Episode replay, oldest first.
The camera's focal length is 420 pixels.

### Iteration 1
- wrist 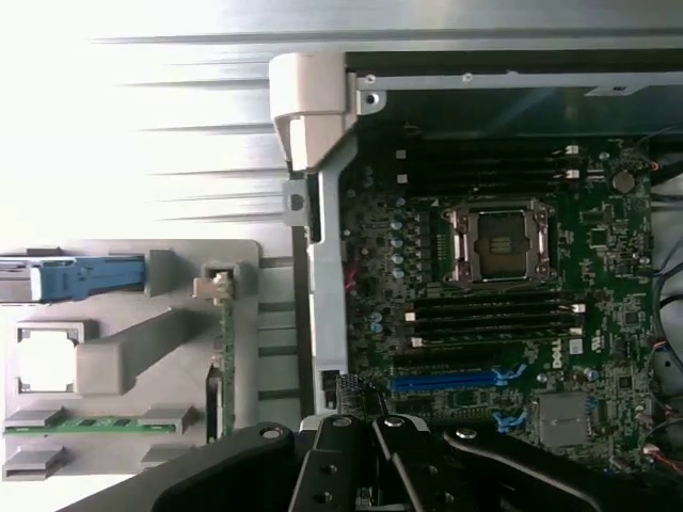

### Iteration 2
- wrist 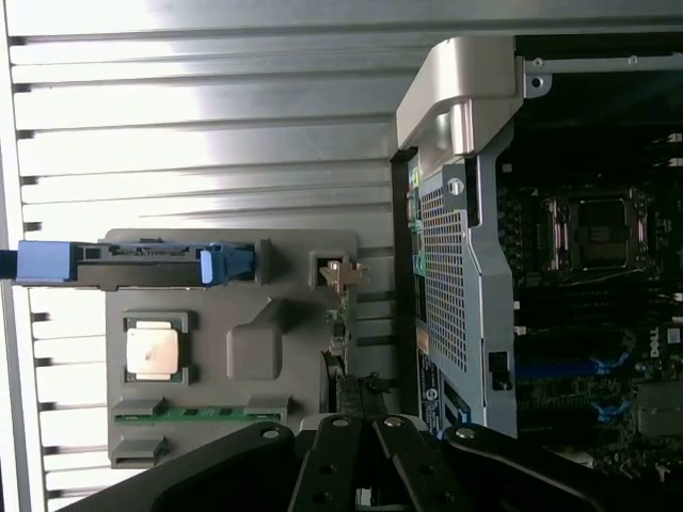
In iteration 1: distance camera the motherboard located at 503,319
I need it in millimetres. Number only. 365
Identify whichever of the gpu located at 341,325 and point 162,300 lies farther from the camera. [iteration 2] point 162,300
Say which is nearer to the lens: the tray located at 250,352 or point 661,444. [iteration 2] tray located at 250,352
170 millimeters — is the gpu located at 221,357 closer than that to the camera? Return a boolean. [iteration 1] false
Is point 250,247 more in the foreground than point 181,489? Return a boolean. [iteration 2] false
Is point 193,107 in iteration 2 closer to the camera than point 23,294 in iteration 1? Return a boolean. false
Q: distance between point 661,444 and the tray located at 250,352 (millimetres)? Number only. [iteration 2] 384
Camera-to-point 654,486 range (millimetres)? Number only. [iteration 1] 368
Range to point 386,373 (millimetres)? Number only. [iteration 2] 381
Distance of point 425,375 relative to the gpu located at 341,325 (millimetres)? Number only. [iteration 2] 109
